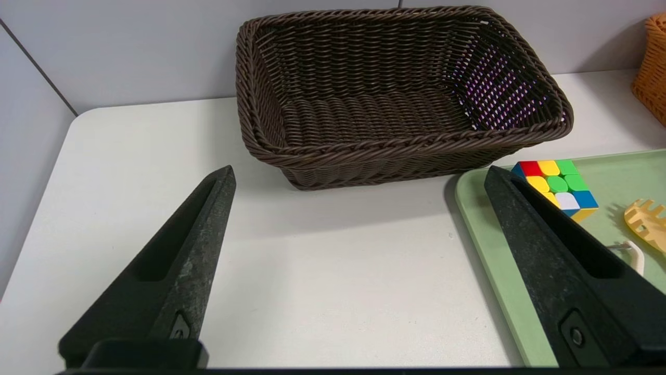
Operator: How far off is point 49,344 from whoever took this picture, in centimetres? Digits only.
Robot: 27.2
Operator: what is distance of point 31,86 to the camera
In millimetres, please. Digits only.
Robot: 361
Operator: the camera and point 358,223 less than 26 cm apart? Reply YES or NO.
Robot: NO
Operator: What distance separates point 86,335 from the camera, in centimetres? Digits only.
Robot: 6.0
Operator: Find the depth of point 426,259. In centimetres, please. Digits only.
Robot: 32.2
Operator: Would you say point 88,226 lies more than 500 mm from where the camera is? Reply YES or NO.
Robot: NO
